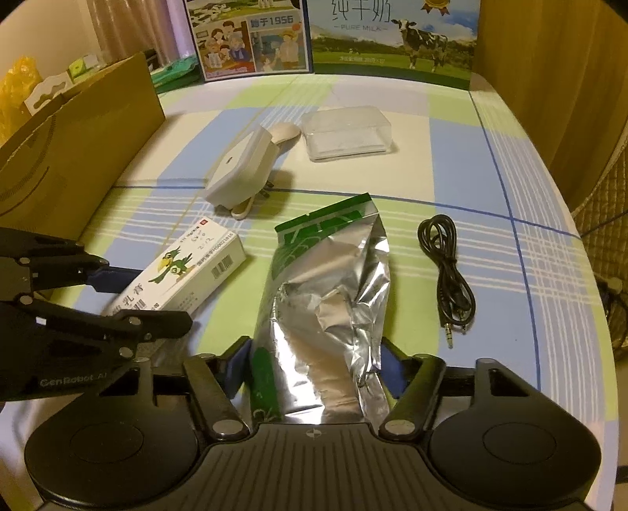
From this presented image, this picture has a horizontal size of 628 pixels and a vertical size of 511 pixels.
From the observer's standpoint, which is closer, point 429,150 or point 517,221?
point 517,221

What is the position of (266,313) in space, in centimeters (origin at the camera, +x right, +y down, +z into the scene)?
(-2.0, 1.8, 12.2)

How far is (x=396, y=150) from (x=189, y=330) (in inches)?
9.98

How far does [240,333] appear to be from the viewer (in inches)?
7.03

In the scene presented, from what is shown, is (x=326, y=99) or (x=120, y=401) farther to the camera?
(x=326, y=99)

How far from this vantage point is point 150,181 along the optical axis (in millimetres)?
287

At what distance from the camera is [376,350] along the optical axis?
0.118m

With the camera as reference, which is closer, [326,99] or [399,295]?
[399,295]

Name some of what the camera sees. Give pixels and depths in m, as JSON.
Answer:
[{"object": "checked tablecloth", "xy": [491, 189], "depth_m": 0.237}, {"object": "foil pouch", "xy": [330, 299], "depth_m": 0.123}]

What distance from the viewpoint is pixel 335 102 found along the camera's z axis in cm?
35.0

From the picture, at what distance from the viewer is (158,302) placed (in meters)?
0.164

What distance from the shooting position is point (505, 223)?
213 millimetres

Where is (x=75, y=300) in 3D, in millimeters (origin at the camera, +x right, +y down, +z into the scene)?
(-216, 26, 201)

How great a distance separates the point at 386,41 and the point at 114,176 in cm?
44.3

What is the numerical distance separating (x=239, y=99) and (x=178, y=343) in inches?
14.81

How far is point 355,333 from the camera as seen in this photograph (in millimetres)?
120

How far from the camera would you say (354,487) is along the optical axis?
41 millimetres

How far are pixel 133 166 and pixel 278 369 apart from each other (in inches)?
13.84
